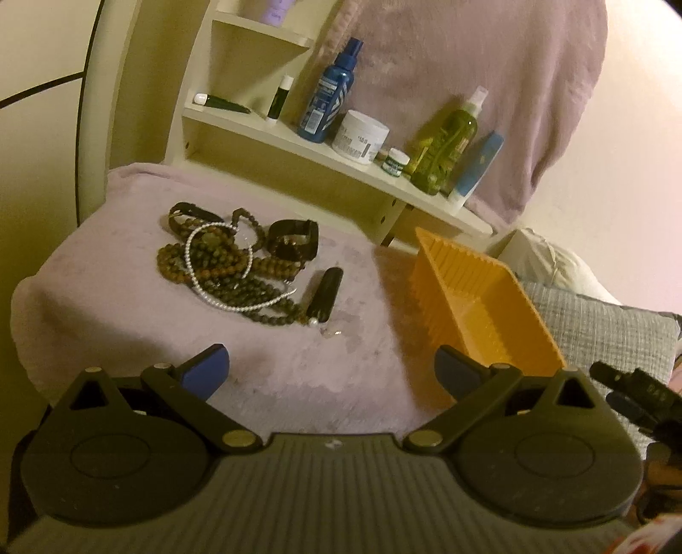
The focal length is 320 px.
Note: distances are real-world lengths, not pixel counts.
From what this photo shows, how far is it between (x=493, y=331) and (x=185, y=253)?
415 millimetres

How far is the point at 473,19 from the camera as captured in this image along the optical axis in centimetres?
29.8

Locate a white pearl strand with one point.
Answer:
(199, 288)

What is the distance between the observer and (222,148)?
0.446 meters

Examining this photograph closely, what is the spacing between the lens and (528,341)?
1.231 feet

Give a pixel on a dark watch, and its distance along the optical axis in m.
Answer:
(294, 243), 0.326 m

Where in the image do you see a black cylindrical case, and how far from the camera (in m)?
(326, 294), 0.308 m

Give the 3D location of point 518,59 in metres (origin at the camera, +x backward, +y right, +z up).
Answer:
(-0.325, 0.267, 0.308)

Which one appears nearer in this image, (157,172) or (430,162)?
(157,172)

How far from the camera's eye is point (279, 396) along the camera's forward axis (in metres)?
0.230

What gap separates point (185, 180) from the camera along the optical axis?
0.359 metres

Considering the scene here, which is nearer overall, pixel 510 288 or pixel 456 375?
pixel 456 375

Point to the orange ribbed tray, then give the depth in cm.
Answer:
[490,311], 45.1 cm

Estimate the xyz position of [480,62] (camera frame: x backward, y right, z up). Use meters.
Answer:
(-0.338, 0.204, 0.293)

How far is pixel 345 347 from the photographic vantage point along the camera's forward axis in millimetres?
287

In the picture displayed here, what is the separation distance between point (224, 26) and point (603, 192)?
0.756 m

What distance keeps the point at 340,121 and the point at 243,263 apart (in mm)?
253

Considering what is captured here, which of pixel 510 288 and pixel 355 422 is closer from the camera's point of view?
pixel 355 422

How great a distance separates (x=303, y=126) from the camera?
37.5 cm

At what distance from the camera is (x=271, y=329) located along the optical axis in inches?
10.44

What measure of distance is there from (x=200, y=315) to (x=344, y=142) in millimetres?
272
